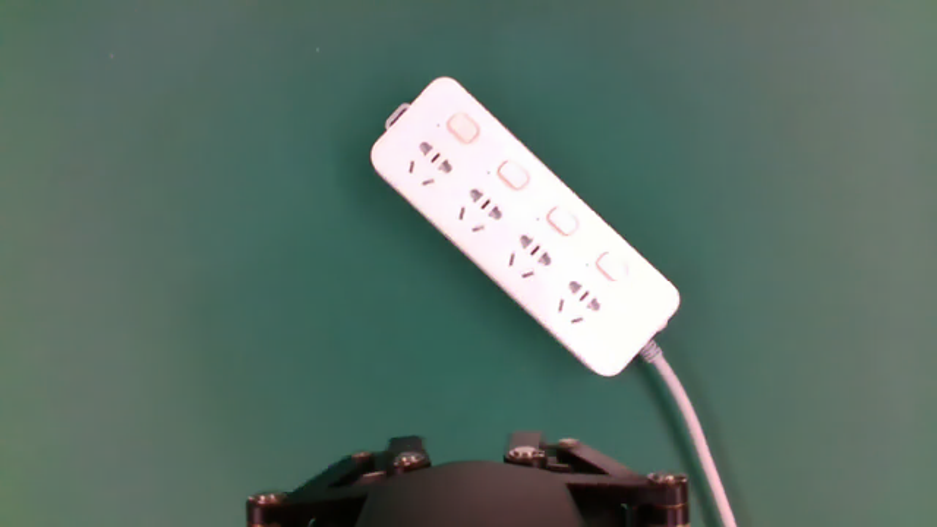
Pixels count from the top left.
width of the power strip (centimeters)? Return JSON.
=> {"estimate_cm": 7.2}
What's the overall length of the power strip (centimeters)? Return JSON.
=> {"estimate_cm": 21.1}
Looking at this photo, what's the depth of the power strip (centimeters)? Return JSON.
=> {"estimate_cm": 40.7}
